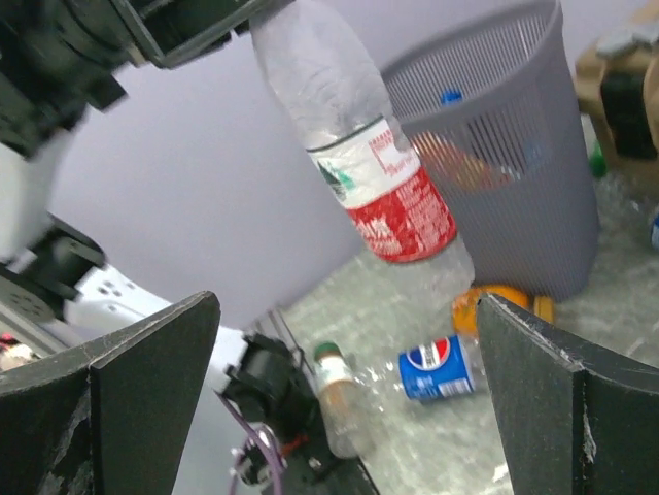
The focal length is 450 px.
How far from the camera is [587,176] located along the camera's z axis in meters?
0.492

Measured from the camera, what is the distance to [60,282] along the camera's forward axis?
19.05 inches

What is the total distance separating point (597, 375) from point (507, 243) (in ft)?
1.430

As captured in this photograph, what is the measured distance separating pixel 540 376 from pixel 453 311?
0.463 metres

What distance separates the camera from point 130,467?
0.323 feet

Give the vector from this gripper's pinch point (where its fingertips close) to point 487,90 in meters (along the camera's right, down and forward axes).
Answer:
(0.130, -0.153, 0.225)

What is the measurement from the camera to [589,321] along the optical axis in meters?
0.491

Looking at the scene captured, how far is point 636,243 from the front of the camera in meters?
0.531

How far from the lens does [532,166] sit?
42.0 cm

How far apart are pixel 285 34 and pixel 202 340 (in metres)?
0.172

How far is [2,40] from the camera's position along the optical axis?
303mm

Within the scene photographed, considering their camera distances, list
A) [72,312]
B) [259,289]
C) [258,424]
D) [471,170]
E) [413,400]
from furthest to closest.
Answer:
[259,289], [258,424], [413,400], [72,312], [471,170]

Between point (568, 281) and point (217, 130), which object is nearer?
point (568, 281)

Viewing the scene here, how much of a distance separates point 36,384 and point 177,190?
71.4 centimetres

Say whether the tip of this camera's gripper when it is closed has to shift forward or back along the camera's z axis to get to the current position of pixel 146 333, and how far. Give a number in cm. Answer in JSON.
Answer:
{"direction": "back", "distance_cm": 4.3}

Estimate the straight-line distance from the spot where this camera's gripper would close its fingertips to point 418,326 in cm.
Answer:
51.4

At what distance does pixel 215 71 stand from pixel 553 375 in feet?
2.385

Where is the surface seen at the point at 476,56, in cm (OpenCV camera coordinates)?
(19.5, -25.4, 57.7)

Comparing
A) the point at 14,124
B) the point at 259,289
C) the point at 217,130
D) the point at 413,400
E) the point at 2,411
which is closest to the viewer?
the point at 2,411

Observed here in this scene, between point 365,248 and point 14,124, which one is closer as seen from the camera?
point 14,124

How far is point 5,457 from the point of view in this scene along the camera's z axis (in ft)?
0.217

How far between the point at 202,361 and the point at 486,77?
0.577 meters

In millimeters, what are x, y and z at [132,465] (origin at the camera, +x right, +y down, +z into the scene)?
(-42, 47, 99)

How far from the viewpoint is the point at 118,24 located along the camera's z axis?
0.803ft

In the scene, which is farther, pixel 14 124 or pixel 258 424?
pixel 258 424

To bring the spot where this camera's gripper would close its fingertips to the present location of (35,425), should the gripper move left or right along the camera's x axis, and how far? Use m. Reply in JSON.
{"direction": "left", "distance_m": 0.051}

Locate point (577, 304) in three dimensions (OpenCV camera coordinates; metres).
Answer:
(0.299, 0.069, 0.515)
